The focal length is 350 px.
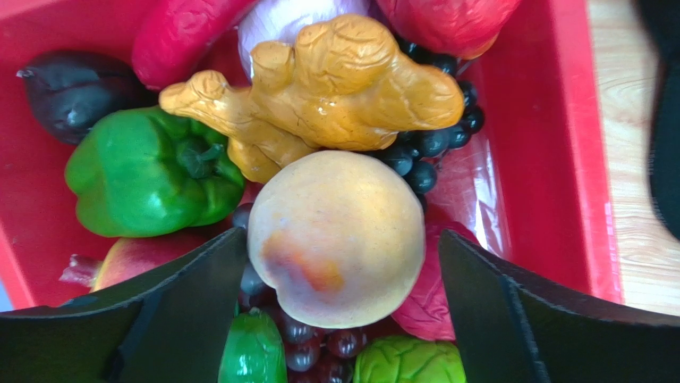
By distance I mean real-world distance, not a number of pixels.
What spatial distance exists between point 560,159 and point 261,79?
135 mm

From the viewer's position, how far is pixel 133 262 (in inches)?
6.97

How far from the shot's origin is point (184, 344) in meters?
0.09

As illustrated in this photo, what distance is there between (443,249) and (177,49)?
0.498ft

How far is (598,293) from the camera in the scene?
0.15 m

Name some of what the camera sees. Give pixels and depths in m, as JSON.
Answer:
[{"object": "red tray", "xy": [559, 159], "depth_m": 0.154}, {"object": "peach", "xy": [335, 199], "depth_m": 0.128}, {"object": "ginger root", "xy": [335, 80], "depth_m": 0.126}, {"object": "green pepper", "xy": [144, 175], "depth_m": 0.159}]

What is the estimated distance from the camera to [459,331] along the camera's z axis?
0.397 ft

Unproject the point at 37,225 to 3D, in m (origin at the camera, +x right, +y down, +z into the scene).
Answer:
(-0.163, 0.016, 0.181)

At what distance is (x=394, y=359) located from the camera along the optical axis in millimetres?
184

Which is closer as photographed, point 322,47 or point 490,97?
point 322,47

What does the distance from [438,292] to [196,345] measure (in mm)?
113

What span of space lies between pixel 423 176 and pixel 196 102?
117mm

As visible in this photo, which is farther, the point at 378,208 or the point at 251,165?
the point at 251,165

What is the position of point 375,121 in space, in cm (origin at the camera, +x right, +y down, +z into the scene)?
(1.3, -3.0, 14.0)

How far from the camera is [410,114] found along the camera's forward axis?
0.13 meters

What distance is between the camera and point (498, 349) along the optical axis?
9.2 cm

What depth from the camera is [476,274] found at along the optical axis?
0.11 m

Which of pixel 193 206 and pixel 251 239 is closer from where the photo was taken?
pixel 251 239
